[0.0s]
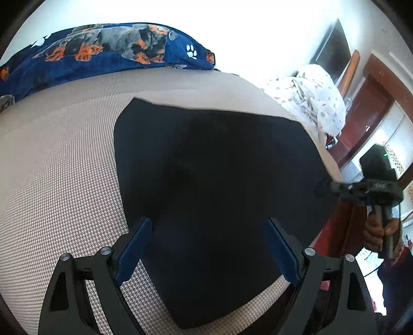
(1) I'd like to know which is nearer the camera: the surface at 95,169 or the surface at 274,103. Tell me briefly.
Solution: the surface at 95,169
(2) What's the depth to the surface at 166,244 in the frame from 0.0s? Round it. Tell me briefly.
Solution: About 12 cm.
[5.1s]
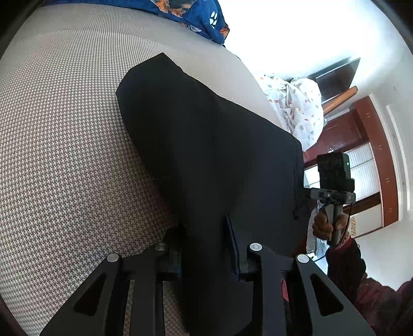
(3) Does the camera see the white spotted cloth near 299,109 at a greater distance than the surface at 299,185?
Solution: Yep
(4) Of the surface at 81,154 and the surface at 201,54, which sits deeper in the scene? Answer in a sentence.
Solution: The farther one is the surface at 201,54.
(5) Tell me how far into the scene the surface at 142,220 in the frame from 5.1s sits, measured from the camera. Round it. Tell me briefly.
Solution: 10 cm, roughly.
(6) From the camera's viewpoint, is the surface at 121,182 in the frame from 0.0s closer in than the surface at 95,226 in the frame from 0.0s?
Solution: Nope
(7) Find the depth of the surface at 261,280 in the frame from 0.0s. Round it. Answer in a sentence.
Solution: It's about 12 cm away.
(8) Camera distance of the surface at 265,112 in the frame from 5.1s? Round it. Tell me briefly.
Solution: Around 44 cm.
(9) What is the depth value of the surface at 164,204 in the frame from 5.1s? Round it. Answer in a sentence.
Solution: It's roughly 11 cm from the lens.
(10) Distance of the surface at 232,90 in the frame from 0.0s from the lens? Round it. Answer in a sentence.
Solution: It's about 45 cm away.
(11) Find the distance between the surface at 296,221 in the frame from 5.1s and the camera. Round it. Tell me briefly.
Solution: 23 cm.
